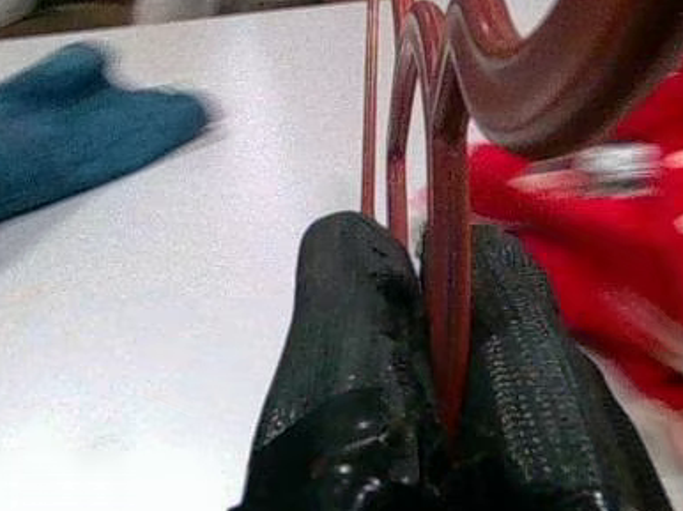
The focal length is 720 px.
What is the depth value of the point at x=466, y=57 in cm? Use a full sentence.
The point at x=466, y=57 sits 6.5 cm from the camera.
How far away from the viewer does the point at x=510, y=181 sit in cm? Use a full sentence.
The distance between the lens and the point at x=510, y=181 is 29.0 cm.
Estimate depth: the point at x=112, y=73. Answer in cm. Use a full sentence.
Relative to the camera, the point at x=112, y=73 sits at a depth of 48.4 cm.
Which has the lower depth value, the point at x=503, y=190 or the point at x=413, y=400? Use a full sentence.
The nearer to the camera, of the point at x=503, y=190 and the point at x=413, y=400, is the point at x=413, y=400.
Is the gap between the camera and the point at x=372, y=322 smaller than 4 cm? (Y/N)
N.
